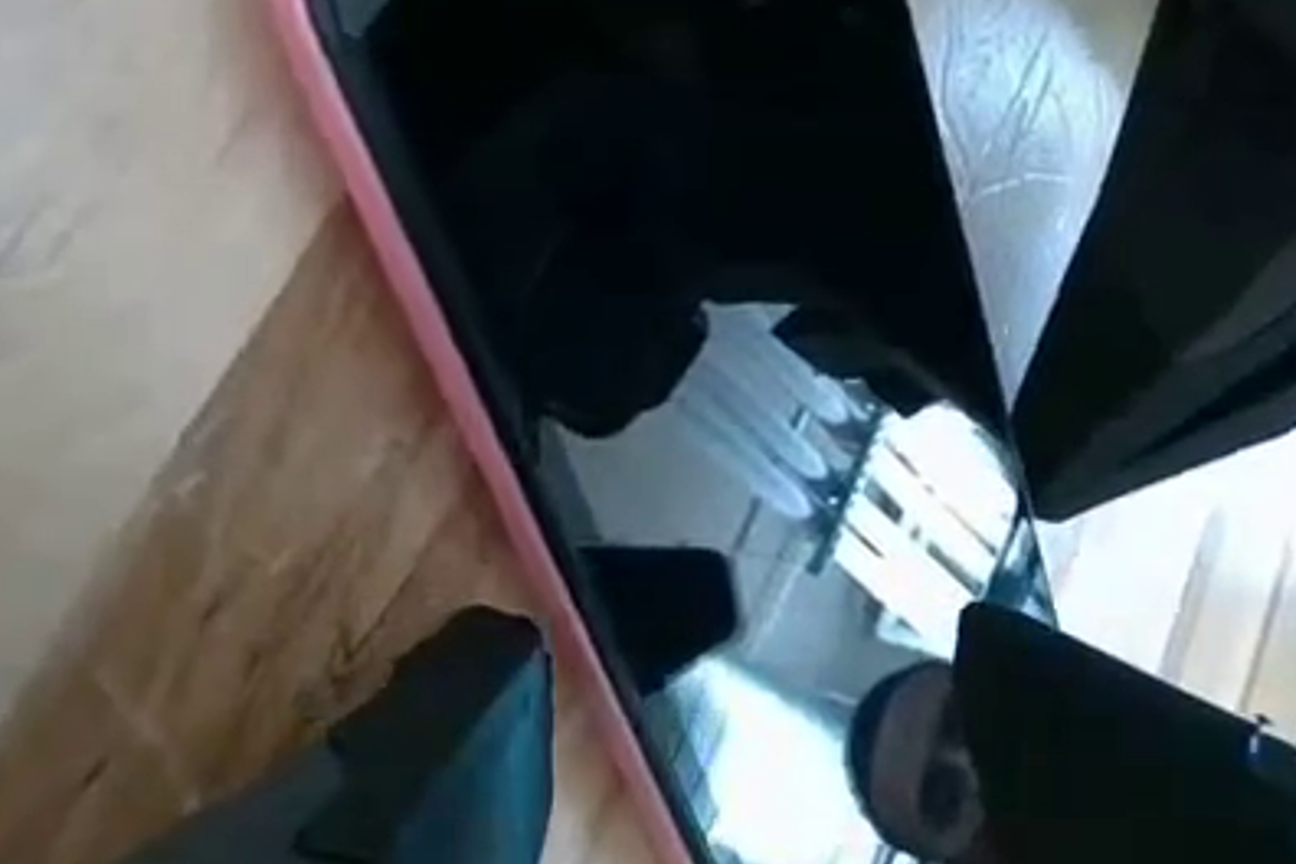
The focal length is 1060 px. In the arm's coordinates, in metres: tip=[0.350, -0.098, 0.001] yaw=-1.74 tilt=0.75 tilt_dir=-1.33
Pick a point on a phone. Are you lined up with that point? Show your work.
Phone: pixel (607, 60)
Where the gripper would land if lowered straight down: (722, 648)
Gap right in the image ~ -0.016 m
Gap up in the image ~ 0.059 m
Image right, in the arm's axes = (cos(yaw), sin(yaw)) = (cos(-1.74), sin(-1.74)) = (-0.168, -0.986)
Image up, in the arm's axes = (-sin(yaw), cos(yaw)) = (0.986, -0.168)
Move = gap right * image right + gap up * image up = -0.016 * (-0.168, -0.986) + 0.059 * (0.986, -0.168) = (0.061, 0.006) m
Goal = tip + move = (0.350, -0.098) + (0.061, 0.006) = (0.411, -0.092) m
Distance to move = sqrt(0.061**2 + 0.006**2) = 0.061 m
Lined up (within 0.02 m)? 0.061 >= 0.02, so no
